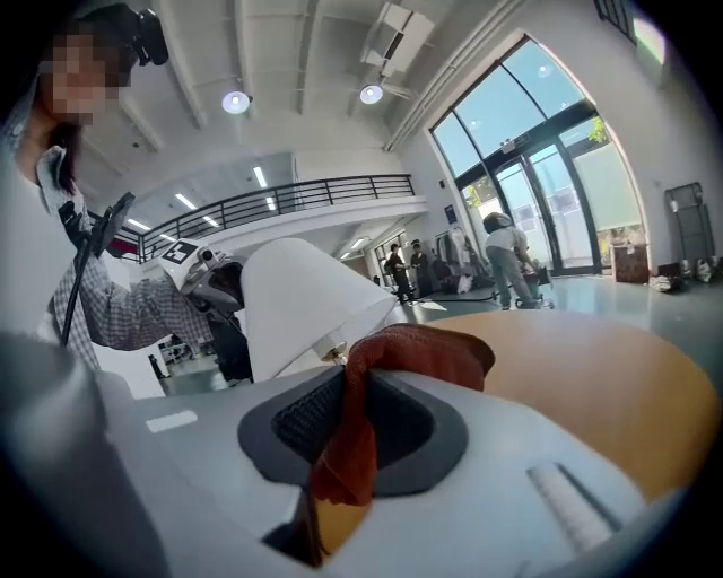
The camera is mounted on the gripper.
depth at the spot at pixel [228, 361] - 1.54 m
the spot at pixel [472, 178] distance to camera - 2.85 m
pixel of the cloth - [406, 350]
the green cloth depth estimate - Not found
